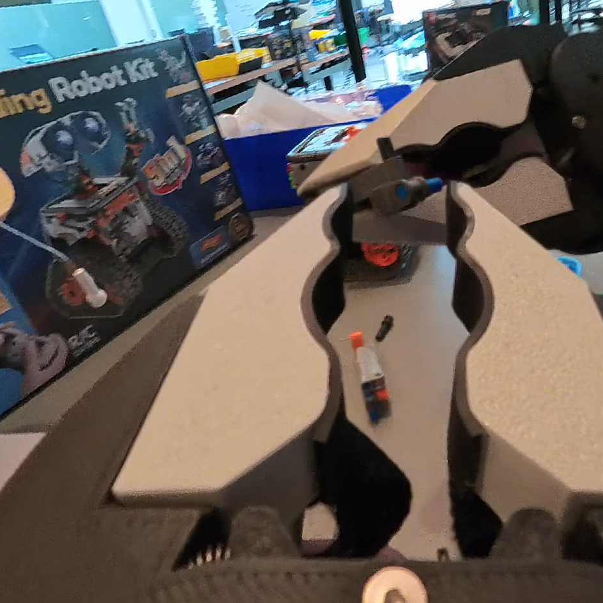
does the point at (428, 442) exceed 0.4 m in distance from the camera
nope
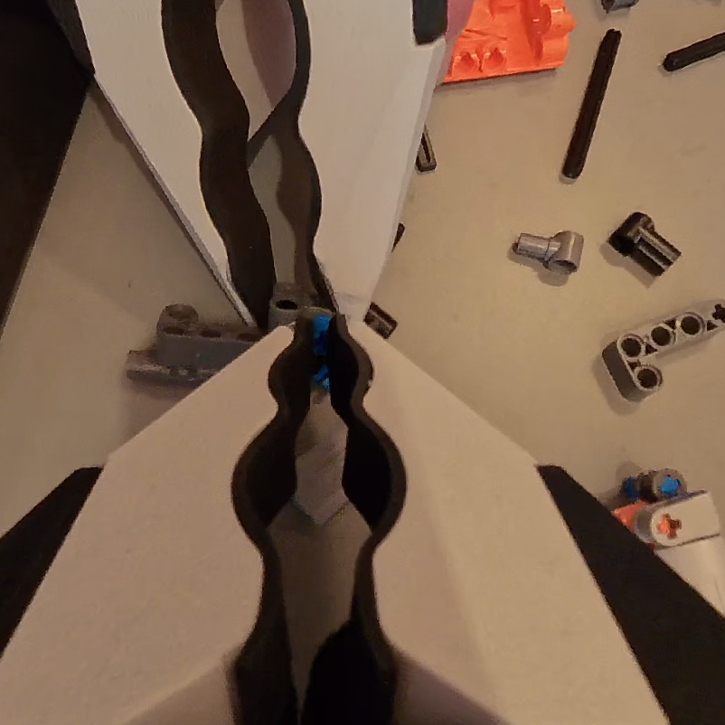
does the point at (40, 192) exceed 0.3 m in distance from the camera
nope
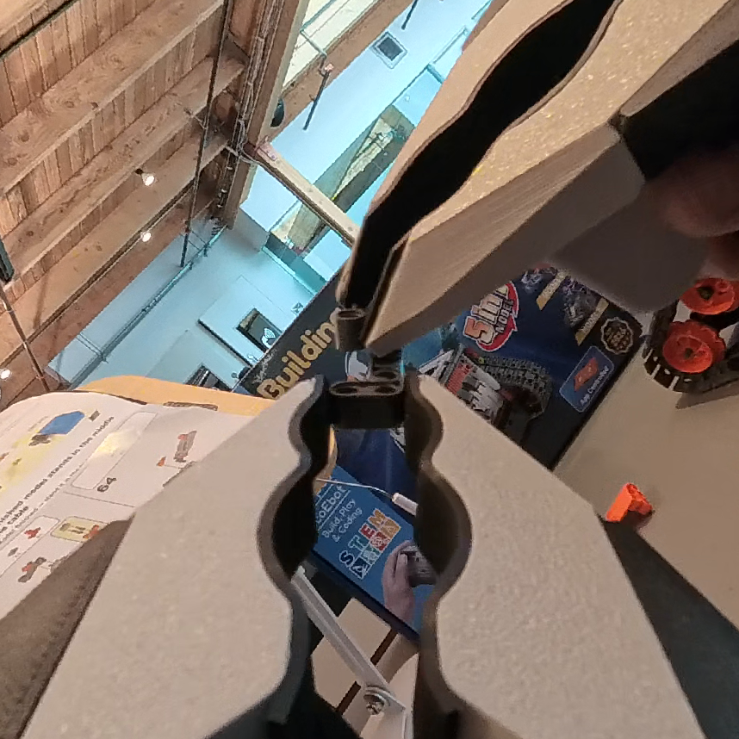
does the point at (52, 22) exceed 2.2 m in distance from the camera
yep
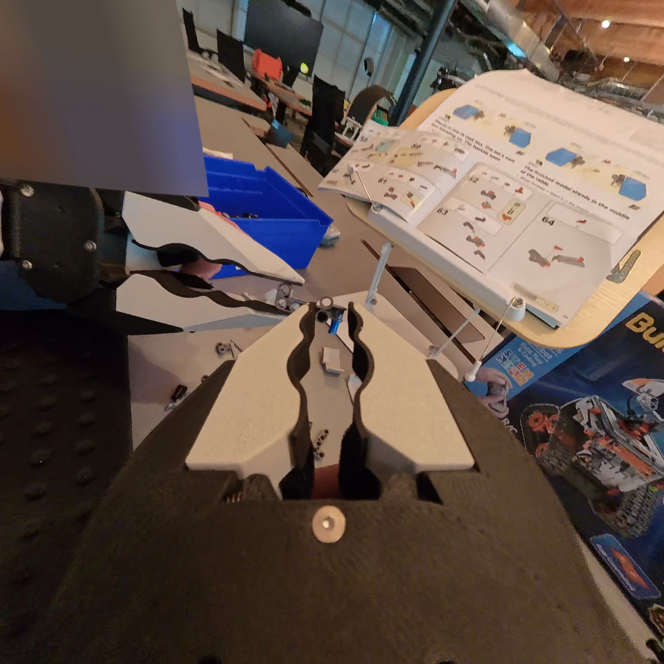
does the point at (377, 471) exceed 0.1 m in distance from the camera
nope
